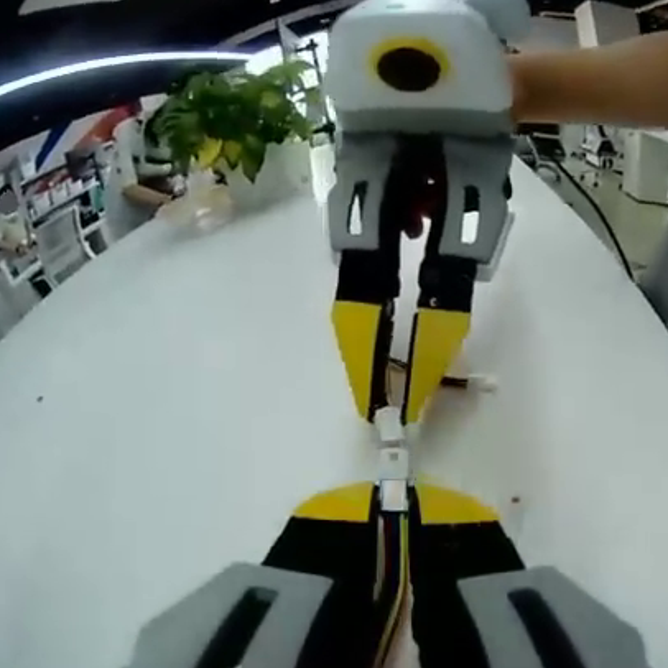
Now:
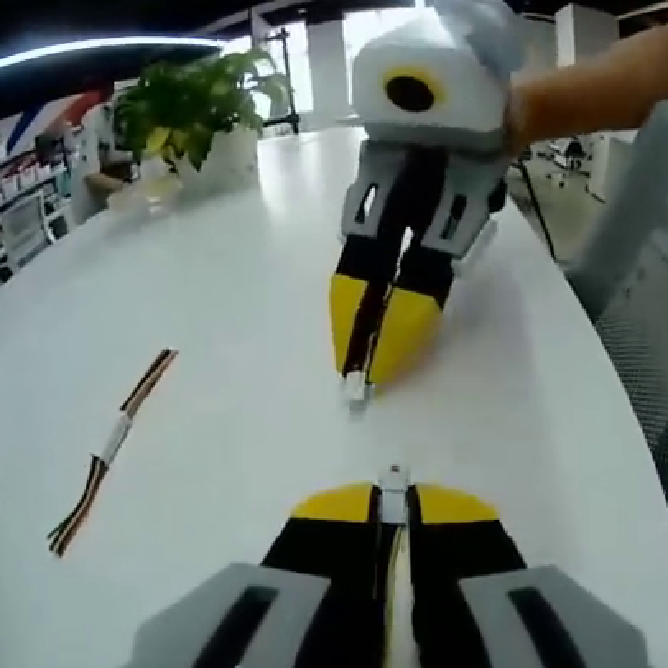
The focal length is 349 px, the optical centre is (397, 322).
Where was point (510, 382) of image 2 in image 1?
[613, 385]
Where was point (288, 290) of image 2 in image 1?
hidden
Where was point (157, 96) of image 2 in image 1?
[204, 108]
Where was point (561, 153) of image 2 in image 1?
[593, 152]
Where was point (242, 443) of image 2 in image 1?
[377, 458]
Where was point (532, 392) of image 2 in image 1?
[631, 393]
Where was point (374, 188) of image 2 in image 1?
moved
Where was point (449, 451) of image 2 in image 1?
[575, 449]
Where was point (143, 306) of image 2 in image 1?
[222, 321]
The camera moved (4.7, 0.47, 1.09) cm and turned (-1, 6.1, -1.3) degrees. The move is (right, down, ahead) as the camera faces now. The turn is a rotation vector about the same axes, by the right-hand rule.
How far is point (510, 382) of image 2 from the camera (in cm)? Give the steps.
Match in image 1: (613, 385)
Lens distortion: too large to triangulate
Estimated depth ≈ 17.7 cm
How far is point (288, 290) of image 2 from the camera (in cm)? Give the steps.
Match in image 1: hidden, so can't triangulate
Estimated depth ≈ 26.5 cm
